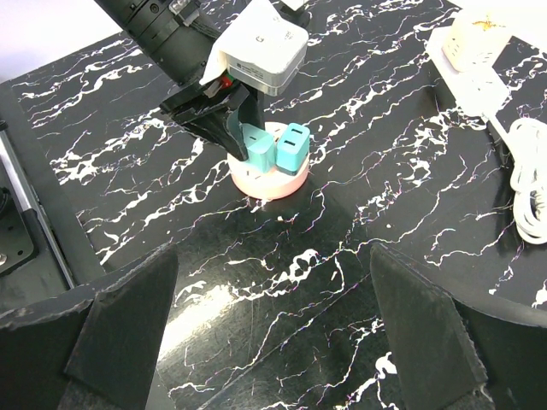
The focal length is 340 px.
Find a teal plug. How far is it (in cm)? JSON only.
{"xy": [293, 145], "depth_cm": 35.4}
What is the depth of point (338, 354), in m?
0.324
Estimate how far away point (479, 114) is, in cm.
45.9
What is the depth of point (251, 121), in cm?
34.9
